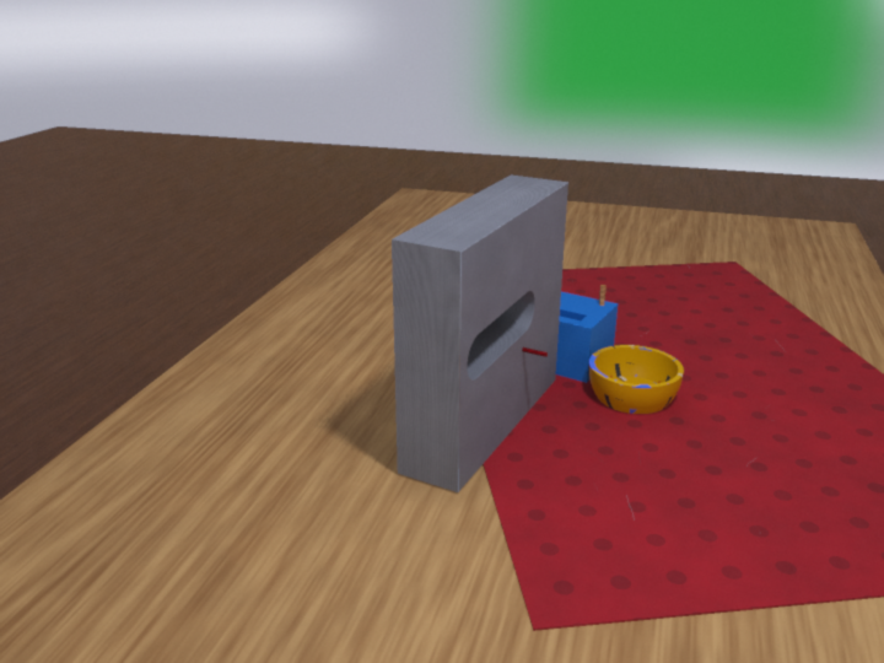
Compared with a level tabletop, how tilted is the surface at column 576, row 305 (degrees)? 0°
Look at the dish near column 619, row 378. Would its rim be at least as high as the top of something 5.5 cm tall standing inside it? No
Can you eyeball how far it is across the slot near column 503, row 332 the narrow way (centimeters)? 3.6 cm
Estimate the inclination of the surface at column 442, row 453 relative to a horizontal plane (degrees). 90°
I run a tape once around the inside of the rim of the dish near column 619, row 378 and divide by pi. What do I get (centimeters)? 7.6 cm
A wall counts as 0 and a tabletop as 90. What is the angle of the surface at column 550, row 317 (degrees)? 0°
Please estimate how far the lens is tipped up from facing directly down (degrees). 65°
